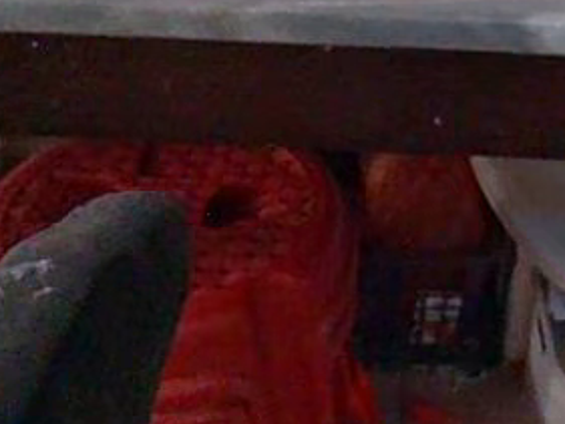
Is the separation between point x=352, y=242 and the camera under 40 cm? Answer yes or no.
No
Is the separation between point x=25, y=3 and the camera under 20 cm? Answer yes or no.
No
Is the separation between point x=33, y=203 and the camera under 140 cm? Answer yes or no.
Yes
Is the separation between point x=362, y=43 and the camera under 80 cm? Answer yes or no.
Yes
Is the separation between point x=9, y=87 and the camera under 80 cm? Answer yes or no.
Yes
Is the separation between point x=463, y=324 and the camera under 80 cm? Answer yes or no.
No
